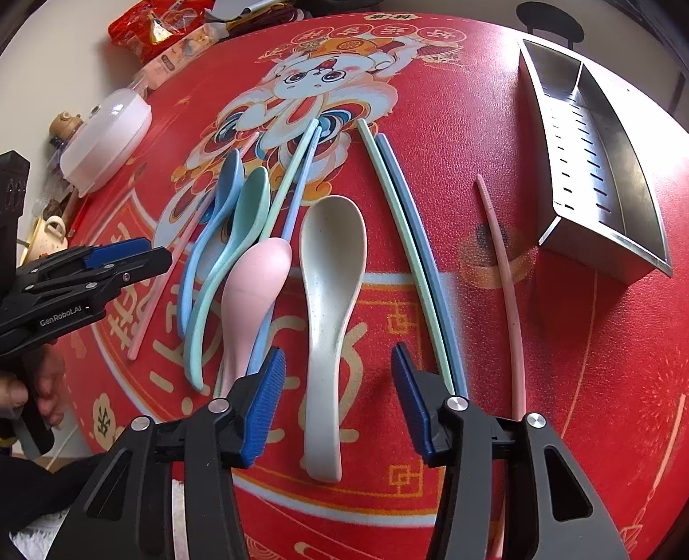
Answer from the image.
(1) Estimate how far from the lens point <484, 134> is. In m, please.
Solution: 0.17 m
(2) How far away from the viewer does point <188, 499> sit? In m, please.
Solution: 0.04 m
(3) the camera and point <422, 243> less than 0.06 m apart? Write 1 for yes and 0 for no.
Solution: 0
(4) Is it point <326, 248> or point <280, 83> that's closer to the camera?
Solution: Point <326, 248>
